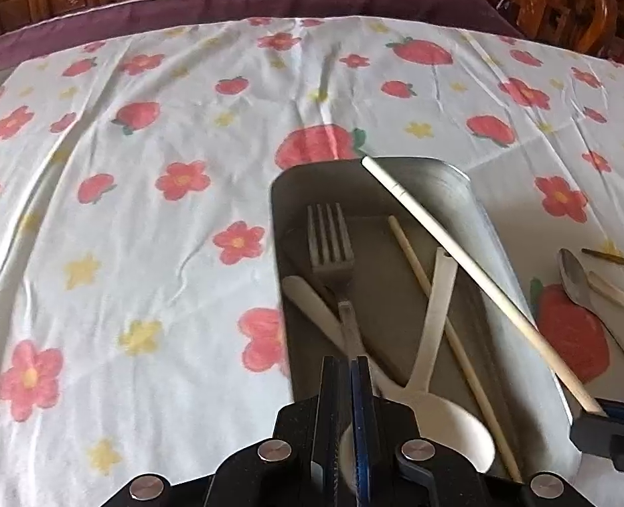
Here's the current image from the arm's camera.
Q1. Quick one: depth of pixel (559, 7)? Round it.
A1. 68 cm.

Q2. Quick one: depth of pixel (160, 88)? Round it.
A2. 40 cm.

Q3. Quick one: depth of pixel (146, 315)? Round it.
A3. 24 cm.

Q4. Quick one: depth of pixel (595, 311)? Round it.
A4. 24 cm.

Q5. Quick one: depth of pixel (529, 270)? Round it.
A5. 27 cm.

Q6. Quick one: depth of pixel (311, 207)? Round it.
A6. 27 cm.

